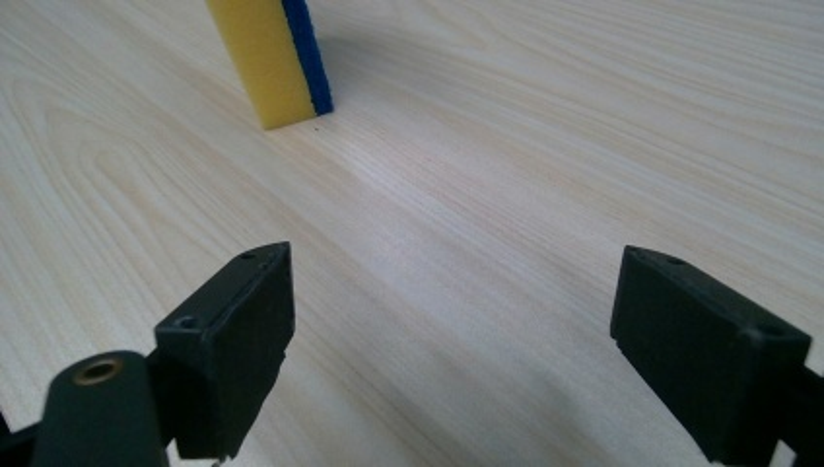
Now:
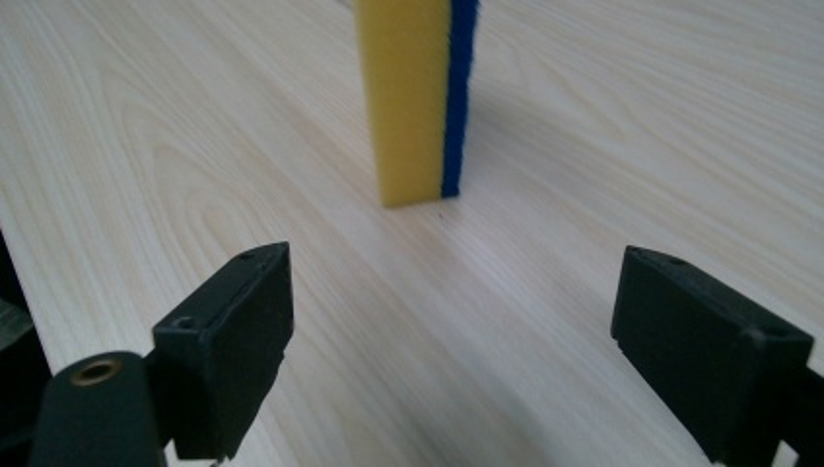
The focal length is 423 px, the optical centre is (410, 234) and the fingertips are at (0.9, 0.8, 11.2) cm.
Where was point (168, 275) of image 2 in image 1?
[60, 212]
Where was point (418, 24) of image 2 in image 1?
out of view
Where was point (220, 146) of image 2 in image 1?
[111, 103]
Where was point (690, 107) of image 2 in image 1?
[544, 14]
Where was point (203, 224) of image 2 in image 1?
[95, 167]
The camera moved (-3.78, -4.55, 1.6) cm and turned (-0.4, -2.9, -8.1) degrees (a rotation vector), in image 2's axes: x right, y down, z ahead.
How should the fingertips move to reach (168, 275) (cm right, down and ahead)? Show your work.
In image 1: (60, 212)
Lens distortion: small
Without the rotation = (60, 212) rotated by (0.4, 2.9, 8.1) degrees = (101, 164)
Parallax in y = 164 − 275 = -111 px
Pixels from centre = 164 − 234 = -70 px
Depth = (focal length × move down − pixels from centre × move ahead) ÷ parallax = (423 × (-4.55) − (-70) × 1.6) ÷ (-111) = (-1924.65 − (-112)) ÷ (-111) = -1812.65 ÷ (-111) = 16.3 cm
Right of the camera = (x − centre x) × depth ÷ focal length = (168 − 410) × 16.3 ÷ 423 = -9.3 cm
Down from the camera = (y − centre y) × depth ÷ focal length = (275 − 234) × 16.3 ÷ 423 = 1.6 cm
From the fingertips = (right, down, depth) − fingertips = (-9.3, 1.6, 16.3) − (0.9, 0.8, 11.2) = (-10.2, 0.8, 5.1) cm
Would closing now pinch that exact spot? no
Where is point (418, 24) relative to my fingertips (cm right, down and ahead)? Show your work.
In image 1: out of view, so can't triangulate
Depth by eye ≈ 11.8 cm
Right of the camera = (x − centre x) × depth ÷ focal length = (418 − 410) × 11.8 ÷ 423 = 0.2 cm
Down from the camera = (y − centre y) × depth ÷ focal length = (24 − 234) × 11.8 ÷ 423 = -5.9 cm
From the fingertips = (right, down, depth) − fingertips = (0.2, -5.9, 11.8) − (0.9, 0.8, 11.2) = (-0.7, -6.7, 0.6) cm
Would closing now pinch that exact spot? no
